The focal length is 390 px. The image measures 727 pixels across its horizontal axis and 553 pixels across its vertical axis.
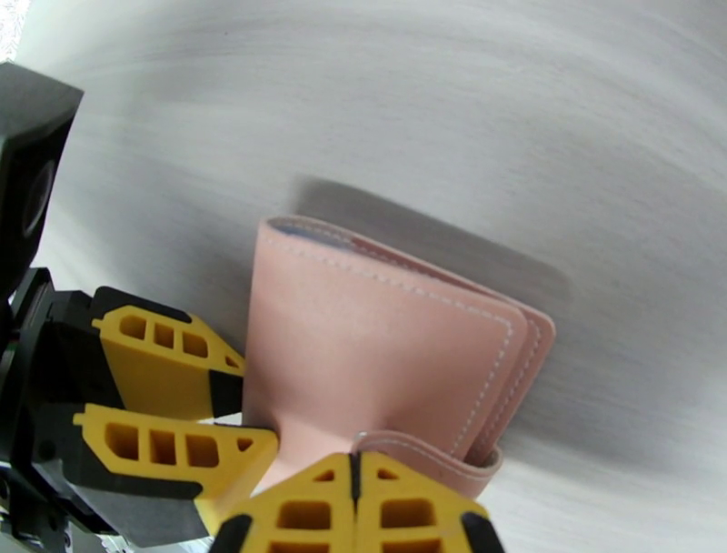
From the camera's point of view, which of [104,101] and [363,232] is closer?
[363,232]

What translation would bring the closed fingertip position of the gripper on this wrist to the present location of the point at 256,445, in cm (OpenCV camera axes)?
(-3.3, -0.1, 1.2)

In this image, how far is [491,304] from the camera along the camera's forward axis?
7.8cm

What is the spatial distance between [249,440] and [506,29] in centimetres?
13.0

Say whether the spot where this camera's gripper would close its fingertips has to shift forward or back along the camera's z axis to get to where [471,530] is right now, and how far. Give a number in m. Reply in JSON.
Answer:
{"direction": "back", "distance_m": 0.034}

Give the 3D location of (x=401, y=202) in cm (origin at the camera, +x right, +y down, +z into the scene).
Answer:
(1.0, -2.0, 9.3)

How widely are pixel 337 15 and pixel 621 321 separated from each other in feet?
0.355

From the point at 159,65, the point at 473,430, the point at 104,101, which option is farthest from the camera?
the point at 104,101

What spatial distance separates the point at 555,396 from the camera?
0.087 metres

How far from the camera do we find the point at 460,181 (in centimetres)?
8.5

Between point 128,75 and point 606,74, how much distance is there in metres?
0.185

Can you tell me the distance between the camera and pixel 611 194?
0.069 m

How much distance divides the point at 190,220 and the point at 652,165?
145mm

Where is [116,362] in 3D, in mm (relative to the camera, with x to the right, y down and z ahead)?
(-81, 27, 104)

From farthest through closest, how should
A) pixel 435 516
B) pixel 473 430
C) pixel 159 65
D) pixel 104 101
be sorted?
pixel 104 101 → pixel 159 65 → pixel 473 430 → pixel 435 516

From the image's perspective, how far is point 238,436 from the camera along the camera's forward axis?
0.332 feet

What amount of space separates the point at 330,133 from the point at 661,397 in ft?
0.376

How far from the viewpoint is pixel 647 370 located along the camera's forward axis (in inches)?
2.88

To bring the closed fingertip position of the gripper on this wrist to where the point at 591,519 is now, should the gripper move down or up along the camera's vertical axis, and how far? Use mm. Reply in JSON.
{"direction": "down", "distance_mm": 30}

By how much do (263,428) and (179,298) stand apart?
0.068 m

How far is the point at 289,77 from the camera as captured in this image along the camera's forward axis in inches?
3.84

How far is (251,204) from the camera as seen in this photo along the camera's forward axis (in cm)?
11.4

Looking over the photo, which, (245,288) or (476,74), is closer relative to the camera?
(476,74)

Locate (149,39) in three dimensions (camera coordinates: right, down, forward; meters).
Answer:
(-0.094, -0.107, 0.121)

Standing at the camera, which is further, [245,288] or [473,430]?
[245,288]

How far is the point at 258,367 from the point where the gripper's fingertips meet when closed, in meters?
0.044

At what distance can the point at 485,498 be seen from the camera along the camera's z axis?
4.10 inches
